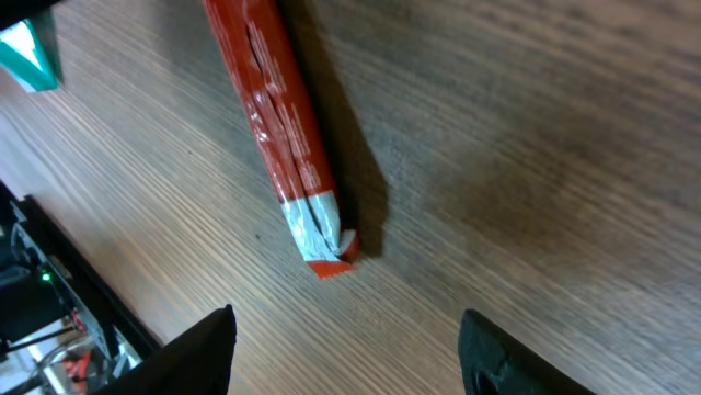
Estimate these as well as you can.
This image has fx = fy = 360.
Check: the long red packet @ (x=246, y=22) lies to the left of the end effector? yes
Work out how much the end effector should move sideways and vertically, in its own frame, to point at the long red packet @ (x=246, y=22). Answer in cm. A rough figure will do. 3 to the left / 7 up
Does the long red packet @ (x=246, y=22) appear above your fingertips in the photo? yes
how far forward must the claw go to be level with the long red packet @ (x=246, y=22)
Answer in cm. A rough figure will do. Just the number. 5
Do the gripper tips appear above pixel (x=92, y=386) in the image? yes
